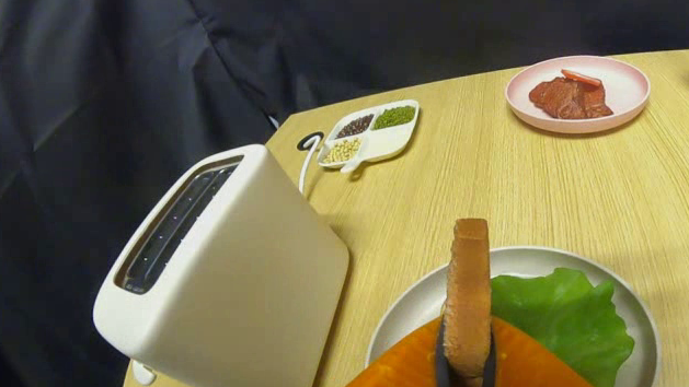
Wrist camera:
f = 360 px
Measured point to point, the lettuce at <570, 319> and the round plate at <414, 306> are 0.12 metres apart.
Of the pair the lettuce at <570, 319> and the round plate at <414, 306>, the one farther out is the round plate.
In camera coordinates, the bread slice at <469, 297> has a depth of 0.11 metres.
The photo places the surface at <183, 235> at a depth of 0.23 metres.
